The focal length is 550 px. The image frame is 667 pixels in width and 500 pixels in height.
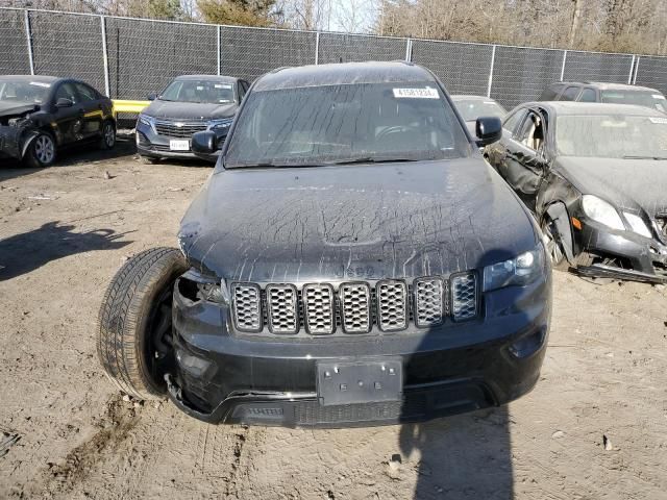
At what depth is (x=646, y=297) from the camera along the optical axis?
445 cm

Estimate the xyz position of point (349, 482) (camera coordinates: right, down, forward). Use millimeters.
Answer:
(72, 1039, 2469)

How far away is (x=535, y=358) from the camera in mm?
2447

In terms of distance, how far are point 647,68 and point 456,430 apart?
1879 cm

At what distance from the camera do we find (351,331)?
2.27 m

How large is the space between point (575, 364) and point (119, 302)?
8.90 feet

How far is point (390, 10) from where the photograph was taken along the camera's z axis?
81.2 feet

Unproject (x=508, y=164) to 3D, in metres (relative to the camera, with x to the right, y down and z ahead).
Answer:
(1.99, -0.98, 6.30)

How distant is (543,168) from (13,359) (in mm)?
4709

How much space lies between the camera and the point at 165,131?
9.86 metres

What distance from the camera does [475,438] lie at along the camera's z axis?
8.96 feet

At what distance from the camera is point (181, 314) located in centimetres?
250

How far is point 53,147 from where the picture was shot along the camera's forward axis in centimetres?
984

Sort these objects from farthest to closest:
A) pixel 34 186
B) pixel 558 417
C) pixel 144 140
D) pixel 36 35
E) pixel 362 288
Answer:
pixel 36 35
pixel 144 140
pixel 34 186
pixel 558 417
pixel 362 288

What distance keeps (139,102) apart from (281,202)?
1326cm

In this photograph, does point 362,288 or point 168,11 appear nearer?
point 362,288

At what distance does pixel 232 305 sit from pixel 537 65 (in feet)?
57.1

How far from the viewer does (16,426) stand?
289 centimetres

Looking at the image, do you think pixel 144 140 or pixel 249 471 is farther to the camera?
pixel 144 140

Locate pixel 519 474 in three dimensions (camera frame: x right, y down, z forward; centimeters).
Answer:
(84, 101, 250)

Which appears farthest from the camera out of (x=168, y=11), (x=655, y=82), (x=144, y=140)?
(x=168, y=11)

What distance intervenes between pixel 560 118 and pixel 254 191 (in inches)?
160

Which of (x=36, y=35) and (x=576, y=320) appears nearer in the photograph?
(x=576, y=320)
